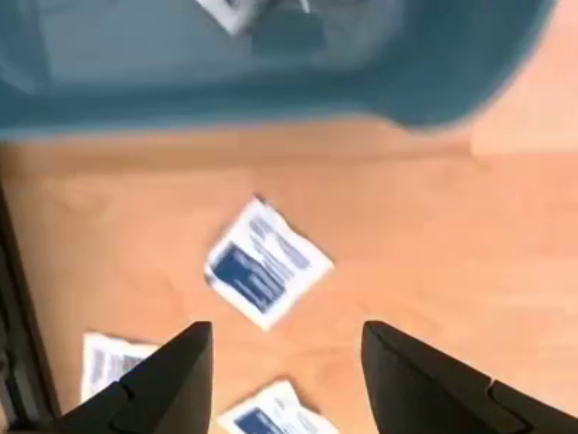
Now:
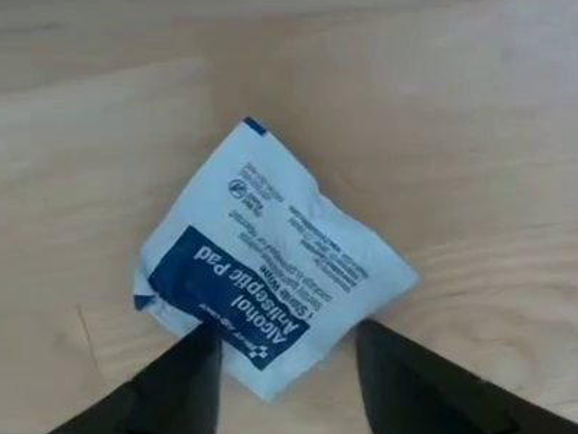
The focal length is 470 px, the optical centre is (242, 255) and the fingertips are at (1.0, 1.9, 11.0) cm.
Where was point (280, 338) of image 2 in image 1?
[272, 296]
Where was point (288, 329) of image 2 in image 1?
[275, 291]
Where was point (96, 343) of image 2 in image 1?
[184, 291]
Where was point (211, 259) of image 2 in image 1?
[240, 257]
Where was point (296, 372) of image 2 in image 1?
[278, 316]
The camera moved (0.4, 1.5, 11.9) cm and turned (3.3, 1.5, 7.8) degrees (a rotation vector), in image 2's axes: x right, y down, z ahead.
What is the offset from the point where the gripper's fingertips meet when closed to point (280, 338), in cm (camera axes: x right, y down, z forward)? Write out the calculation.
Same point in image 1: (272, 296)
Lens distortion: small, but the parallax is too slight for a reliable depth
Estimated depth ≈ 9.8 cm
Right of the camera = (x − centre x) × depth / focal length = (280 − 242) × 9.8 / 470 = 0.8 cm
Down from the camera = (y − centre y) × depth / focal length = (338 − 255) × 9.8 / 470 = 1.7 cm
From the fingertips = (right, down, depth) − fingertips = (0.8, 1.7, 9.8) − (1.0, 1.9, 11.0) = (-0.2, -0.2, -1.2) cm
Between the fingers? yes
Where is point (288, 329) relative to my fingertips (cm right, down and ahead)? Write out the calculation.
Same point in image 1: (275, 291)
Lens distortion: small, but the parallax is too slight for a reliable depth
Estimated depth ≈ 9.7 cm
Right of the camera = (x − centre x) × depth / focal length = (288 − 242) × 9.7 / 470 = 0.9 cm
Down from the camera = (y − centre y) × depth / focal length = (329 − 255) × 9.7 / 470 = 1.5 cm
From the fingertips = (right, down, depth) − fingertips = (0.9, 1.5, 9.7) − (1.0, 1.9, 11.0) = (-0.1, -0.4, -1.3) cm
Between the fingers? yes
